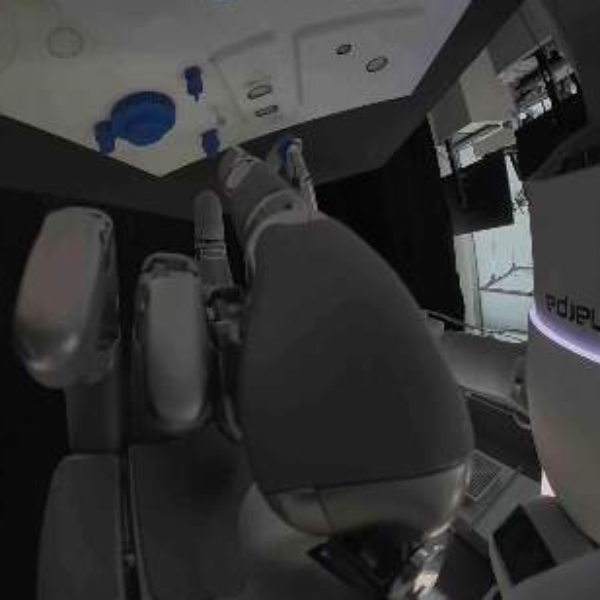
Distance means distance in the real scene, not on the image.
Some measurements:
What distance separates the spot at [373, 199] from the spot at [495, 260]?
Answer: 1.99 meters
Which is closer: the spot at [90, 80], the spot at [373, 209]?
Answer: the spot at [90, 80]
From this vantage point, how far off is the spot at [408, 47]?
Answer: 0.19 meters
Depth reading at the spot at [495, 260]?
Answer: 2.43 meters
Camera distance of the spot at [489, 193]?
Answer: 1.21 meters
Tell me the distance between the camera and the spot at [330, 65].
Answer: 0.19 meters
